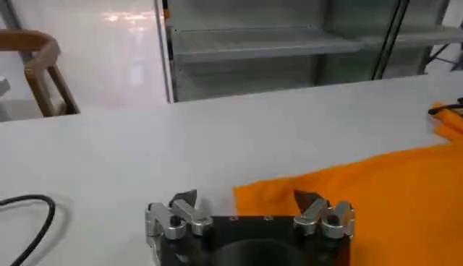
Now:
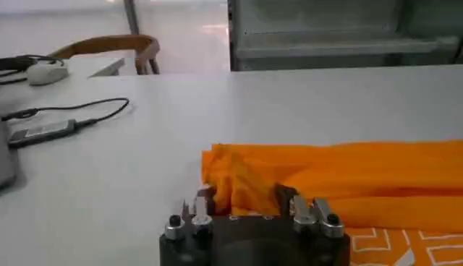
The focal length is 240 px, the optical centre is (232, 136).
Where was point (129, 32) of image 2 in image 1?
[3, 25]
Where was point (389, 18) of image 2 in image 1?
[316, 16]
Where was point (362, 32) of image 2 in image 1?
[296, 30]
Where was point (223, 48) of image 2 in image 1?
[146, 47]
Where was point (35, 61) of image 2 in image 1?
out of view
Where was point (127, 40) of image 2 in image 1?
[2, 37]
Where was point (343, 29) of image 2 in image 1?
[276, 26]
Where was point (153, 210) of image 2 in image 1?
out of view
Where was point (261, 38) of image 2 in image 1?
[196, 37]
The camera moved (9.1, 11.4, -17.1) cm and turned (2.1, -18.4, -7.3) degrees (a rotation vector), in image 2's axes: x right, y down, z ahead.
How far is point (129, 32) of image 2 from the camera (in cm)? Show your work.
In image 1: (3, 25)
Lens distortion: small
Without the rotation = (3, 25) rotated by (-2.1, 18.4, 7.3) degrees = (132, 38)
Parallax in y = 38 − 32 = 6 px, too small to triangulate
Depth by eye ≈ 165.4 cm
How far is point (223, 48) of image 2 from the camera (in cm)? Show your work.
In image 1: (146, 47)
Lens distortion: small
Without the rotation = (146, 47) rotated by (-2.1, 18.4, 7.3) degrees = (237, 56)
Parallax in x = 237 − 223 = 14 px
Pixels from centre = 237 − 232 = 5 px
Depth = (focal length × move right − pixels from centre × move ahead) ÷ parallax = (240 × 9.1 − 5 × (-17.1)) ÷ 14 = (2184 − (-85.5)) ÷ 14 = 2269.5 ÷ 14 = 162.1 cm
